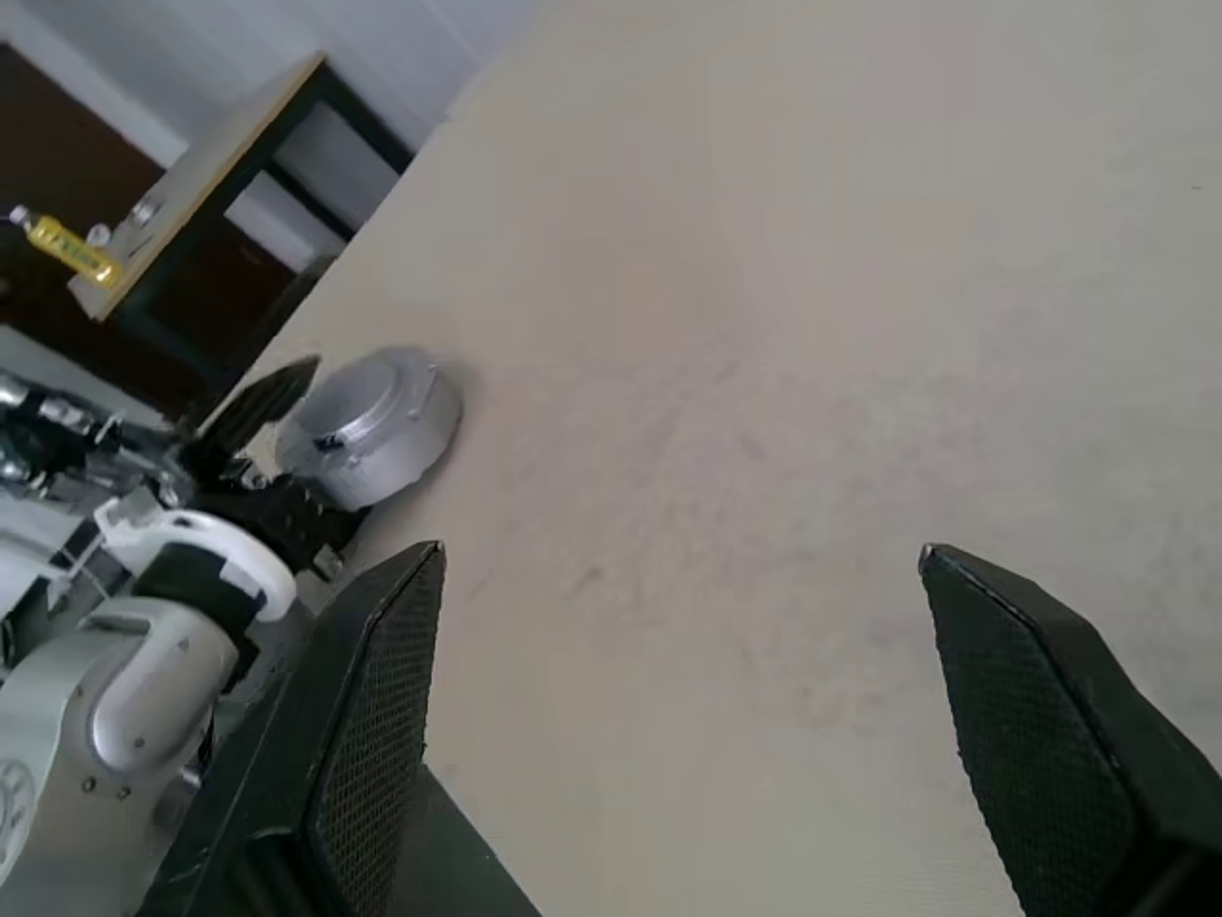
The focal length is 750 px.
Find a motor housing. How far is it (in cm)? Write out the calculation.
Pixel: (367, 426)
Edge pixels: (312, 480), (442, 367)
Span in the image = √((442 - 312)² + (480 - 367)²) = 172 px
Real span ≈ 8.4 cm
Depth = focal length · real span / span in the image = 750 · 8.4 / 172 = 36.6 cm
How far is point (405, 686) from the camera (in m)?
0.087
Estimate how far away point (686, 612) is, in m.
0.237
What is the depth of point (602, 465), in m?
0.296
